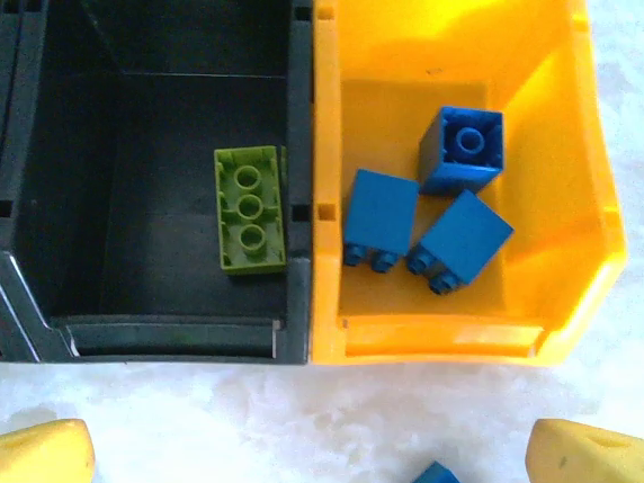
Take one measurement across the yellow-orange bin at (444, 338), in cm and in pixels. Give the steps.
True size ≈ 12.2 cm
Edges: (314, 181), (613, 182)
Size in the image = √((613 - 314)² + (182 - 181)²) = 299 px
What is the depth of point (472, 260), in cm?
21.3
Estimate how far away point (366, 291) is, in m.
0.239
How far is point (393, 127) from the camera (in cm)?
25.9
